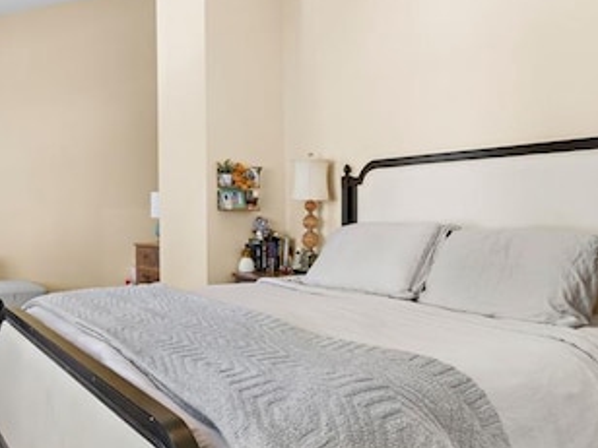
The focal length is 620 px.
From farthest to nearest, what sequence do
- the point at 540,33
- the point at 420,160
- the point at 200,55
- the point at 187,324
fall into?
1. the point at 200,55
2. the point at 420,160
3. the point at 540,33
4. the point at 187,324

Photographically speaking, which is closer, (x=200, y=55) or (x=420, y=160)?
(x=420, y=160)

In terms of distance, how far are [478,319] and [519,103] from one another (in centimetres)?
115

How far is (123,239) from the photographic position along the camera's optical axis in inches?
263

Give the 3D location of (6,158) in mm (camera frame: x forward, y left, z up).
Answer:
(6003, 2939, 663)

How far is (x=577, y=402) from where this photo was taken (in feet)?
5.32

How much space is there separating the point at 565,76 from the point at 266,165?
2.06 meters

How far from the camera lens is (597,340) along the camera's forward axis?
74.1 inches

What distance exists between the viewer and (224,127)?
402 centimetres

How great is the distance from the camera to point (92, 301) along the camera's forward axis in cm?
229

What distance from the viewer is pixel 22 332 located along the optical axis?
84.3 inches

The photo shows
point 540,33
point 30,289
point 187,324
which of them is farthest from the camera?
point 30,289

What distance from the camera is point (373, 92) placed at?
3.58 meters

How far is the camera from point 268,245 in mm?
4072

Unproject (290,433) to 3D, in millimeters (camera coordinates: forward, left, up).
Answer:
(1083, 18, -366)

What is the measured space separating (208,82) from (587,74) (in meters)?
2.27

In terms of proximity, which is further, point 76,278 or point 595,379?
point 76,278

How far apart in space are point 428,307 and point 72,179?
4948 millimetres

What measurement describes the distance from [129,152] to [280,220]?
3080mm

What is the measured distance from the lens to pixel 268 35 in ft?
13.8

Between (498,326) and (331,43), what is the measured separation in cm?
238

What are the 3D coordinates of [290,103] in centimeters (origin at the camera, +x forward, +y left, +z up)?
(422, 7, 83)
